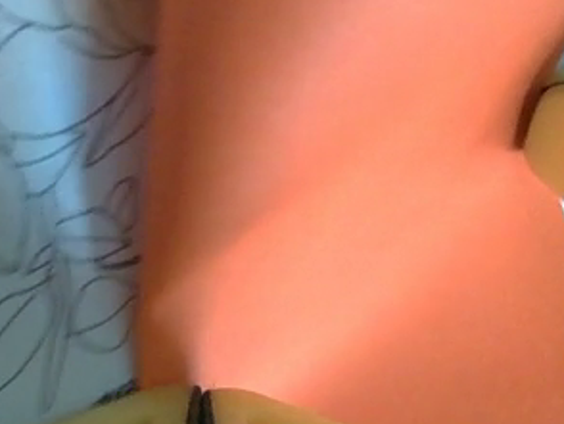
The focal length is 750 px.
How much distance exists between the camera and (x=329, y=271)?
10.8cm

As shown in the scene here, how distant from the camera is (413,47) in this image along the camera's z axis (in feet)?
0.33

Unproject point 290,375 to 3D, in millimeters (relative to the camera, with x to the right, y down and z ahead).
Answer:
(1, 23, 110)

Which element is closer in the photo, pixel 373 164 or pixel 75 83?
pixel 75 83

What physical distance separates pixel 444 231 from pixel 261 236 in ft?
0.15

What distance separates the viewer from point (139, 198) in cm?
8.0

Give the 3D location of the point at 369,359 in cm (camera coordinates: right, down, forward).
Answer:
(1.3, 2.3, 12.1)

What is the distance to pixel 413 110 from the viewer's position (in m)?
0.11

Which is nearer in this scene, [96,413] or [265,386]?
[96,413]

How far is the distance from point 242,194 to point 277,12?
2.1 centimetres

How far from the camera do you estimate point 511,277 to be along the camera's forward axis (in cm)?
13.9

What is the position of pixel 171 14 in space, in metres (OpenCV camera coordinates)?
(-0.011, -0.020, 0.074)

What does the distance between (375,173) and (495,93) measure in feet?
0.11

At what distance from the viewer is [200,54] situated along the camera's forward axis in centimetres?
7.6

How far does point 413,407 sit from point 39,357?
6.8 cm

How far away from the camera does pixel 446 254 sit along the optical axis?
0.430 feet

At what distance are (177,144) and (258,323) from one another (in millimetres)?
31

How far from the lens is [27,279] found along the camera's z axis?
7.3 cm

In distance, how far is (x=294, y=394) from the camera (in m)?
0.11

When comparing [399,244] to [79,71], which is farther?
[399,244]

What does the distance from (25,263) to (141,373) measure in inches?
0.92
